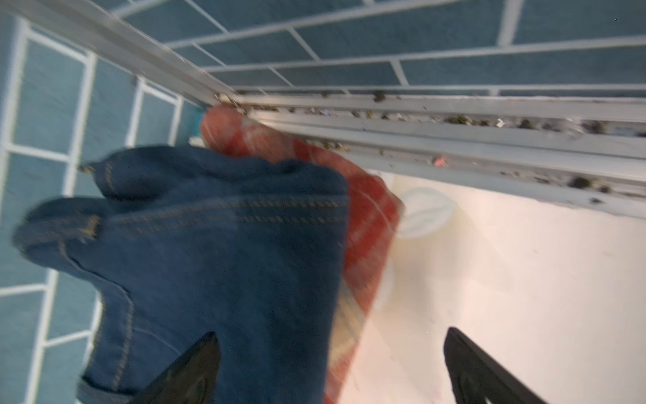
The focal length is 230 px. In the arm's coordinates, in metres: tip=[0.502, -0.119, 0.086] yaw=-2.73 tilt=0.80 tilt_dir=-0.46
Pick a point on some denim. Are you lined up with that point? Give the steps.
Denim: pixel (207, 246)
Where the gripper would land if lowered vertically: (365, 314)
Gap right in the picture ≈ -0.055 m
Gap up in the picture ≈ 0.036 m
Picture right, in the arm's axes = (cos(yaw), sin(yaw)) = (cos(-2.73), sin(-2.73)) = (-0.916, -0.400)
Picture up, in the arm's axes = (-sin(yaw), cos(yaw)) = (0.400, -0.916)
Move = gap right × picture right + gap up × picture up = -0.055 × (-0.916, -0.400) + 0.036 × (0.400, -0.916) = (0.065, -0.011) m
Goal = tip + move = (0.502, -0.119) + (0.065, -0.011) = (0.567, -0.130) m
Distance to move = √(0.065² + (-0.011)²) = 0.066 m
Lined up (within 0.02 m)? 0.066 ≥ 0.02, so no
